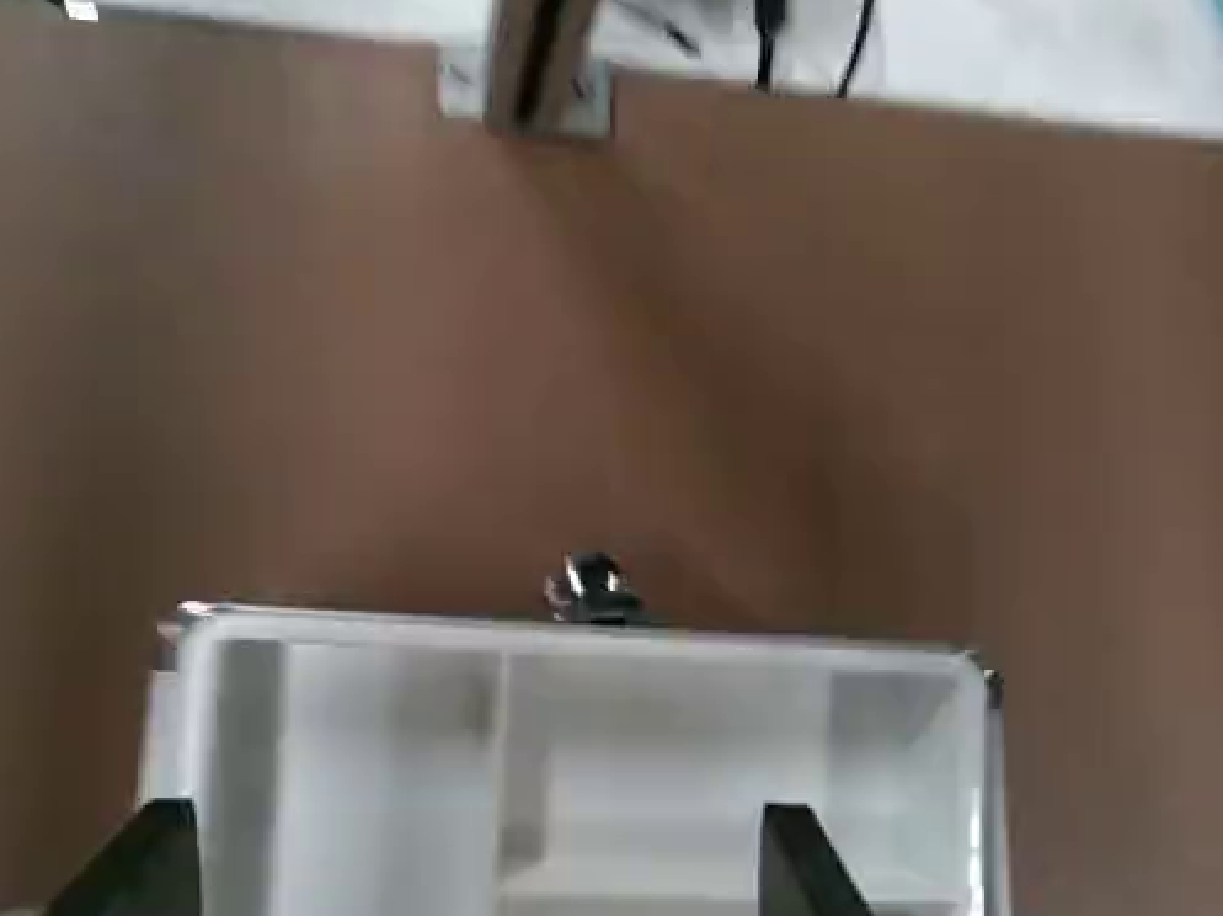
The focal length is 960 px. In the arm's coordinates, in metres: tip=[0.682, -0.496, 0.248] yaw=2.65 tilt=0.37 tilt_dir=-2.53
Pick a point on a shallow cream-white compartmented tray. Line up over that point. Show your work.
Shallow cream-white compartmented tray: pixel (478, 831)
Spot straight below the gripper: (433, 759)
Gap right in the image ≈ 0.015 m
Gap up in the image ≈ -0.023 m
Image right, in the arm's axes = (cos(yaw), sin(yaw)) = (cos(2.65), sin(2.65)) = (-0.882, 0.472)
Image up, in the arm's axes = (-sin(yaw), cos(yaw)) = (-0.472, -0.882)
Move = gap right * image right + gap up * image up = 0.015 * (-0.882, 0.472) + (-0.023) * (-0.472, -0.882) = (-0.002, 0.027) m
New position = tip + move = (0.682, -0.496) + (-0.002, 0.027) = (0.680, -0.469) m
Length of the move = sqrt((-0.002)^2 + 0.027^2) = 0.027 m
Lined up before the move (within 0.02 m)? 0.027 >= 0.02, so no
